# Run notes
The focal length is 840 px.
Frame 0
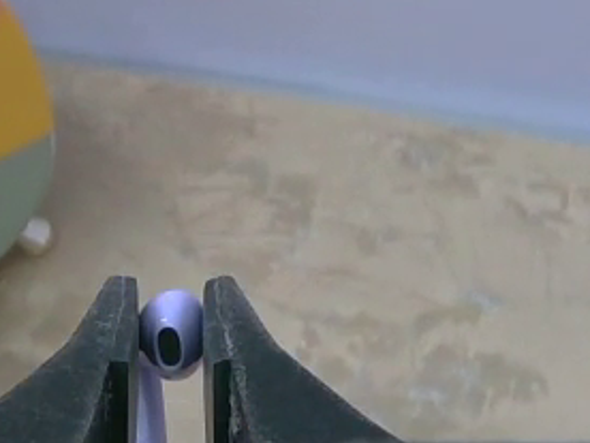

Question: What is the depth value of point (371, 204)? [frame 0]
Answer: 53.7 centimetres

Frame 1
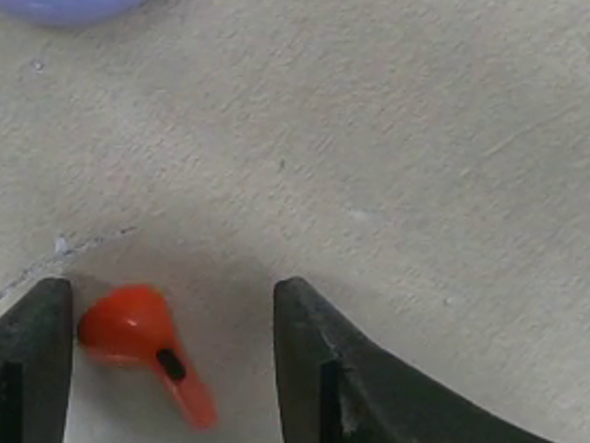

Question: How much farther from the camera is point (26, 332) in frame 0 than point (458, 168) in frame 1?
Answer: 33.3 centimetres

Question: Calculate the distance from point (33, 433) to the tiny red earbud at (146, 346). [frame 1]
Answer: 4.9 centimetres

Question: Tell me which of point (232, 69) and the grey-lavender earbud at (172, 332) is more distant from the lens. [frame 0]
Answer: point (232, 69)

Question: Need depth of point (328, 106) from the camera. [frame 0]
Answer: 61.2 centimetres

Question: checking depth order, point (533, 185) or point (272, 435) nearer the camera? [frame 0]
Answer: point (272, 435)

